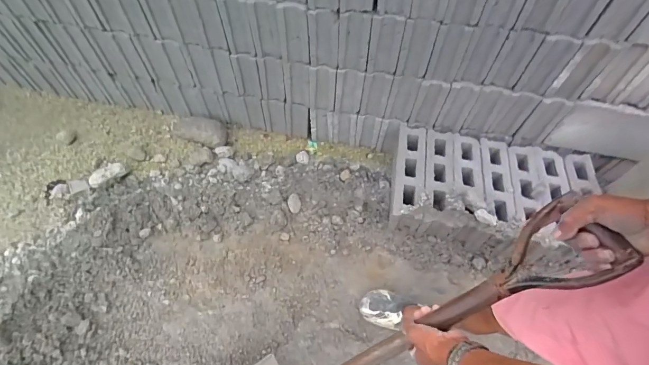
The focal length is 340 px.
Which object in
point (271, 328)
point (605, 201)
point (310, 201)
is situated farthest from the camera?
point (310, 201)

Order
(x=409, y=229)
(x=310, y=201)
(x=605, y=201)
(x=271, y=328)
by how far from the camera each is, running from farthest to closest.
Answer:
(x=310, y=201)
(x=409, y=229)
(x=271, y=328)
(x=605, y=201)

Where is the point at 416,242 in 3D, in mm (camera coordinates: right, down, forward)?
(331, 217, 1217)

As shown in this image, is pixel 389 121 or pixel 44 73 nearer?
pixel 389 121

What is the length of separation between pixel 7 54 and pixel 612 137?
8.371 ft

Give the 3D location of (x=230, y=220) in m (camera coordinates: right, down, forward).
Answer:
(-0.360, 0.147, 1.290)

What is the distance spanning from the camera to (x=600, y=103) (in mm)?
1110

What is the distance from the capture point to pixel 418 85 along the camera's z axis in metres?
1.198

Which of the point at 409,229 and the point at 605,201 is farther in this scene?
the point at 409,229

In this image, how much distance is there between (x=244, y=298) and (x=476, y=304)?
82.4 centimetres

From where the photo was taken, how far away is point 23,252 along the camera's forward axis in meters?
1.213

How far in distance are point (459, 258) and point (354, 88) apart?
724 millimetres

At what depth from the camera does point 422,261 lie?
4.011ft

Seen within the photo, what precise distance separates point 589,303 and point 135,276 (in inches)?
49.80

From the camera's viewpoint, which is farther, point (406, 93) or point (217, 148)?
point (217, 148)

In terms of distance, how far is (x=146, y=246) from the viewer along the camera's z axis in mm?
1257

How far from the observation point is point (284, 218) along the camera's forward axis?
1.263 metres

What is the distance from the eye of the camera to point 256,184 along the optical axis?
4.470 ft

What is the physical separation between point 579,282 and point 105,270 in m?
1.311

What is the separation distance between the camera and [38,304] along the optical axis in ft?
3.539

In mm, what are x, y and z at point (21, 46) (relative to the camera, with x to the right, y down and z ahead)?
(-1332, -598, 1480)

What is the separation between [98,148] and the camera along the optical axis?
1.502m

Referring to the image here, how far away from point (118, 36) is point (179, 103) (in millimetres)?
326
